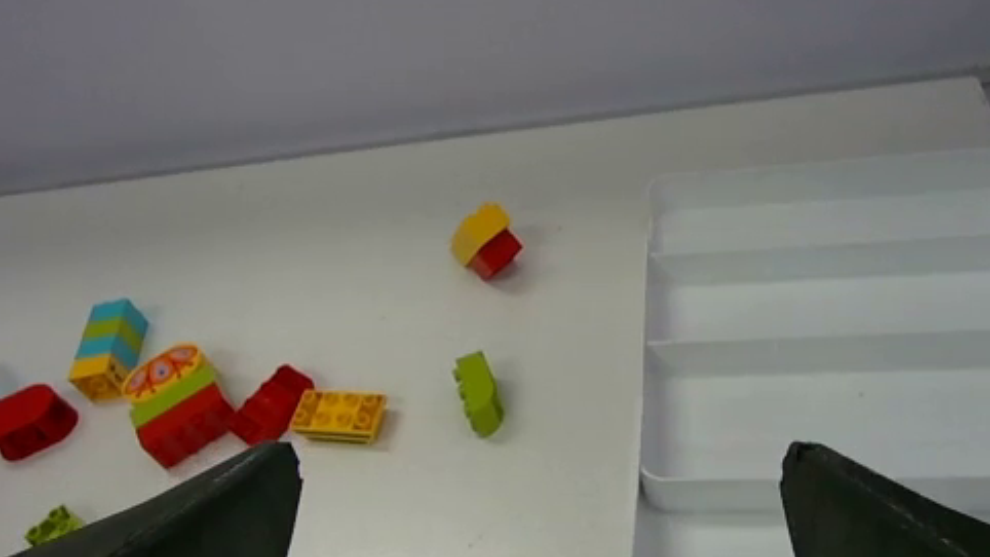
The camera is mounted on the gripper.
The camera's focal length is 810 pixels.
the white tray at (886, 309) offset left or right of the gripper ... Right by 22.9 centimetres.
